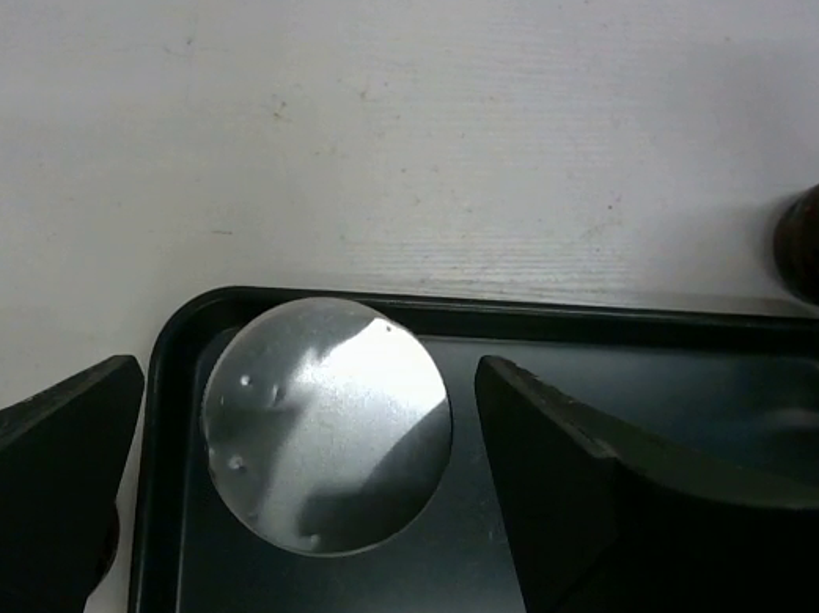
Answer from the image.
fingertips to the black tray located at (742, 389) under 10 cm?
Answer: no
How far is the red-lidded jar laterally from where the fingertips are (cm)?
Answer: To be in line with the red-lidded jar, the fingertips should slide 23 cm to the right.
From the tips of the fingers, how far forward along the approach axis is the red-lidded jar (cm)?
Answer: Along the tool axis, the red-lidded jar sits beyond the tool tip by 12 cm.
